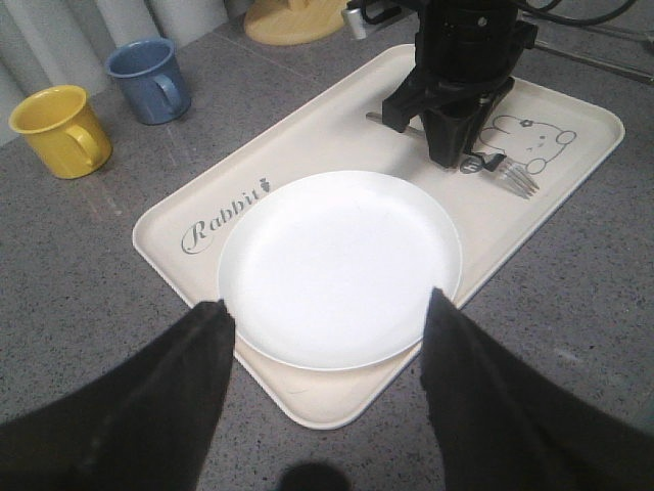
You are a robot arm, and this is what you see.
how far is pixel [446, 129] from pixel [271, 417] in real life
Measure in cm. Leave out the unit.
24.9
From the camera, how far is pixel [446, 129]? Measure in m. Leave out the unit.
0.398
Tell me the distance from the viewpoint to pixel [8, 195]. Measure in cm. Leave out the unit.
51.9
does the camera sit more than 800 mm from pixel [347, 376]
No.
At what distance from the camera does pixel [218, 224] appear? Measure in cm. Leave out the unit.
44.3
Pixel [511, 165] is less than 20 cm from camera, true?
No.
